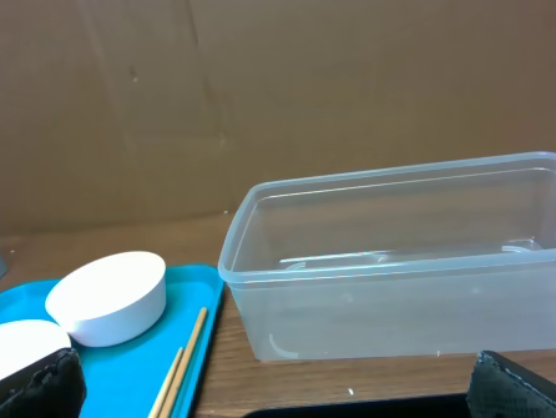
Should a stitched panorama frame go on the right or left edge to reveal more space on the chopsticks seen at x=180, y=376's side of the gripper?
Left.
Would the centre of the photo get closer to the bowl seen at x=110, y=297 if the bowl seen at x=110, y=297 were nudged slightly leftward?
No.
